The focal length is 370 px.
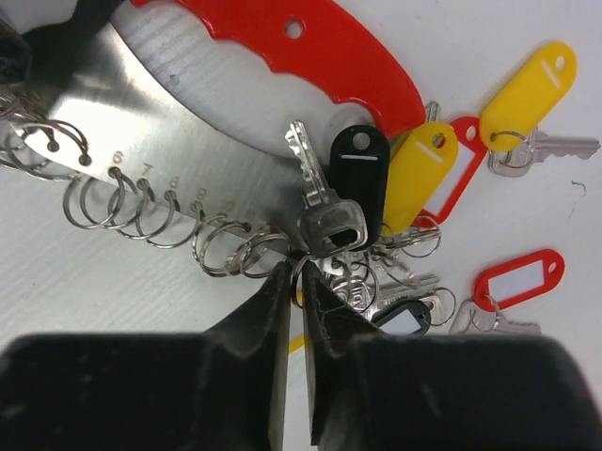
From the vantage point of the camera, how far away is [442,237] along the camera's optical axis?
0.530ft

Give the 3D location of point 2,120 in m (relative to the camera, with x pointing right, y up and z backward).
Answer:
(-0.098, 0.035, -0.120)

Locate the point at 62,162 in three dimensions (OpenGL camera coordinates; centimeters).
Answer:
(-8.3, 2.2, -12.6)

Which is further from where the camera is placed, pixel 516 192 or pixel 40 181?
pixel 516 192

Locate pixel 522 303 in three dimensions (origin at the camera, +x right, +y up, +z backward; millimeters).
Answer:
(111, -39, -182)

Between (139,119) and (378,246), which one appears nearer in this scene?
(139,119)

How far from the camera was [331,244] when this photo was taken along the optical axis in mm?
141

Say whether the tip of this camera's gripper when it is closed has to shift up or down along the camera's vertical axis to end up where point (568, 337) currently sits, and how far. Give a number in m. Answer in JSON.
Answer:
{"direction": "down", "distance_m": 0.043}

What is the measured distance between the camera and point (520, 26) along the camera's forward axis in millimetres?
139

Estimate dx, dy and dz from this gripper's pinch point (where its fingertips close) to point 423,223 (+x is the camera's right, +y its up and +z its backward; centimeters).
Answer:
(5.4, 1.8, -0.7)

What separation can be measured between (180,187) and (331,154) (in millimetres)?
57

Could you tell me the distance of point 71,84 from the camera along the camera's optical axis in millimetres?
120

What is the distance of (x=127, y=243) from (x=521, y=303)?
184 millimetres

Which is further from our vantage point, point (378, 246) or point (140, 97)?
point (378, 246)

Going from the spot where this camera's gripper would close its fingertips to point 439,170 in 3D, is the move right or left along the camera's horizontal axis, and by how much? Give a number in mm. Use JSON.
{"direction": "right", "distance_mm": 56}

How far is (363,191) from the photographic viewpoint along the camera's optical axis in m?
0.137

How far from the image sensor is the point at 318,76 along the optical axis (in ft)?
0.422

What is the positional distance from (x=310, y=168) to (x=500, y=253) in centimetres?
10.1

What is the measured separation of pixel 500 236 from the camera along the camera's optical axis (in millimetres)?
167

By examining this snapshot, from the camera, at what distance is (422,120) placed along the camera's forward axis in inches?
5.50

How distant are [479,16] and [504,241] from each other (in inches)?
3.75

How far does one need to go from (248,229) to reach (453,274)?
0.097 m

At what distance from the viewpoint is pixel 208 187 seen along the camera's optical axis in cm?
13.7

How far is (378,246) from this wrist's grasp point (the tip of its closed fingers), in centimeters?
3.6

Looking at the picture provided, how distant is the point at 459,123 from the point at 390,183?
38mm
